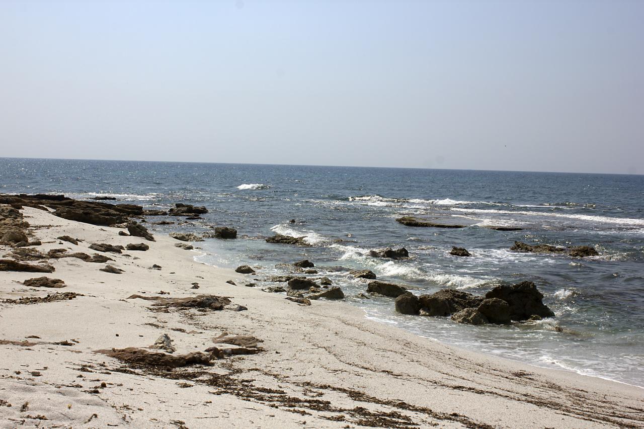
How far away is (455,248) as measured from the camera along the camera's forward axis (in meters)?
23.8

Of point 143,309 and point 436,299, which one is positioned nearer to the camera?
point 143,309

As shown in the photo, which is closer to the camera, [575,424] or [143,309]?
[575,424]

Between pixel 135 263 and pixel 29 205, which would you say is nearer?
pixel 135 263

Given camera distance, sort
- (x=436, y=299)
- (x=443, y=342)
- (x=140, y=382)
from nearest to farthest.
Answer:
(x=140, y=382), (x=443, y=342), (x=436, y=299)

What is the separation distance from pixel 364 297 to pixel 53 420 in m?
11.4

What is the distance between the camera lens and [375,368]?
7.70 m

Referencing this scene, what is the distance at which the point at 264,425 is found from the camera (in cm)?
478

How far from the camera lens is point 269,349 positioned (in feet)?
26.0

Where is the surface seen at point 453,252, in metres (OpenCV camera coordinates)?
(6.39, 1.83, 23.38)

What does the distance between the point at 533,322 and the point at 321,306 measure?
5727mm

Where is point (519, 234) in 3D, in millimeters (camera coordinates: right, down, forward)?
(12411, 1233, 30234)

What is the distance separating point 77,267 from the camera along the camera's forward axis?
12.6 metres

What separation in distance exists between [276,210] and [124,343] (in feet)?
120

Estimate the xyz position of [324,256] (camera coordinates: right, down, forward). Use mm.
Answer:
(106, 1956, 22531)

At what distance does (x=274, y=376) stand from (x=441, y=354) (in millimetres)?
3931

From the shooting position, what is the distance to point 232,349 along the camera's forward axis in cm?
750

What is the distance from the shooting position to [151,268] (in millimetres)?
15109

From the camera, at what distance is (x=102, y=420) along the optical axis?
4.21m

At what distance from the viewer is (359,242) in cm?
2661

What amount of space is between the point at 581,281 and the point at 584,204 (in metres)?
43.0

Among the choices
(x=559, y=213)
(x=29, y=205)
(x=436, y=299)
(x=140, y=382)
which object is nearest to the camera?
(x=140, y=382)

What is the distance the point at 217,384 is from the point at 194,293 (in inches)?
256
